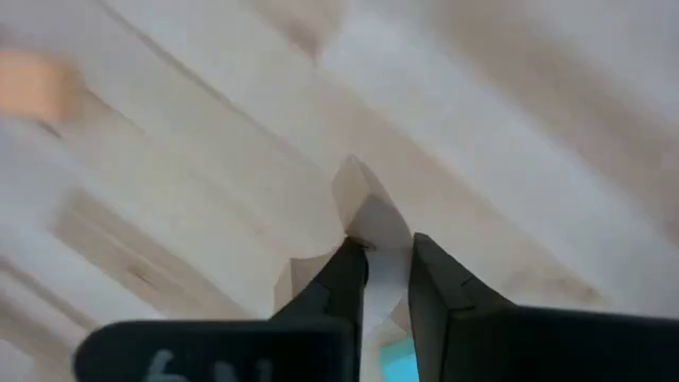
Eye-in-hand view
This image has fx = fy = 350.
On the wrist camera, does the arm need to shift up or down to be pointed dead at the small orange block located at (36, 77)?
Options: down | up
up
After a 0.18 m push forward along its pointing axis, is the end effector still shy of the small orange block located at (36, 77)?
Options: No | Yes
No
What's the horizontal offset of the small orange block located at (36, 77) from the tool tip in this view?
Options: left by 0.168 m | right by 0.168 m
left by 0.168 m
